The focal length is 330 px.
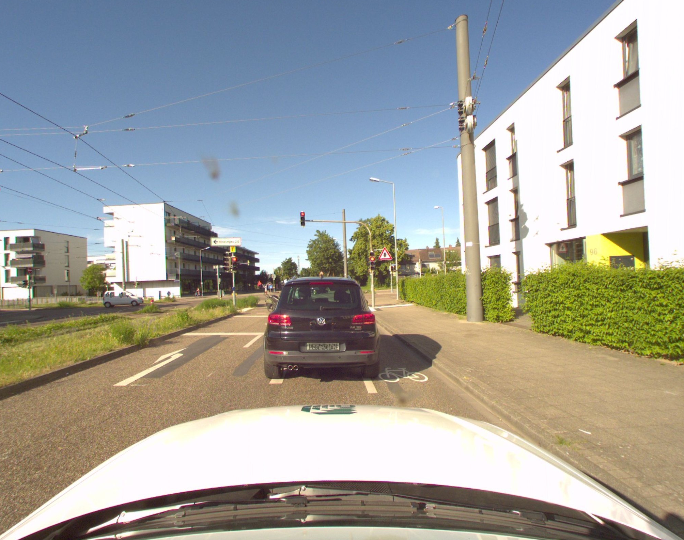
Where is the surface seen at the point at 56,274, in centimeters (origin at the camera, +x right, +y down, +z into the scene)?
(-5513, 93, 6057)

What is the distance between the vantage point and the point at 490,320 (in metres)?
10.9

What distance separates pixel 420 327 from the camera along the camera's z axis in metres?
10.2

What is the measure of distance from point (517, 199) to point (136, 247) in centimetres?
5873

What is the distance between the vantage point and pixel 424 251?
7672cm

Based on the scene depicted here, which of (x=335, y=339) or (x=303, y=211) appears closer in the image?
(x=335, y=339)

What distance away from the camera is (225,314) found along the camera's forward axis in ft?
50.1

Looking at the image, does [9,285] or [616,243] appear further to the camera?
[9,285]

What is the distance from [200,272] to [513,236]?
65878 millimetres

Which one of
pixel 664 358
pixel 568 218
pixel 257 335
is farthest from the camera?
pixel 568 218

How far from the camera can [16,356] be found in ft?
21.5

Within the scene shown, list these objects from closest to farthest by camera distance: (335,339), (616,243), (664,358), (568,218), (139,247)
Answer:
1. (335,339)
2. (664,358)
3. (616,243)
4. (568,218)
5. (139,247)

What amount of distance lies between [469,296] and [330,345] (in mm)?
7637

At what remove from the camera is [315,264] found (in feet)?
222

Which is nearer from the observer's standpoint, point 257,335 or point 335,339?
point 335,339

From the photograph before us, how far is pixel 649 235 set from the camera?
9.29 meters

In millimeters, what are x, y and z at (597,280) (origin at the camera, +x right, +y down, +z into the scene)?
(4847, 203, 6586)

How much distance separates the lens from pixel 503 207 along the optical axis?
53.7 ft

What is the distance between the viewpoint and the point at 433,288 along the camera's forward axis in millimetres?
15795

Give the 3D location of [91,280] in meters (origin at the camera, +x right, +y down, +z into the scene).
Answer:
(-46.00, 1.82, 57.85)

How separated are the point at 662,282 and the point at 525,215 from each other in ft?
32.9

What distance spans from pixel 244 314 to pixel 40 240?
215ft

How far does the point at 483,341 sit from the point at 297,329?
187 inches
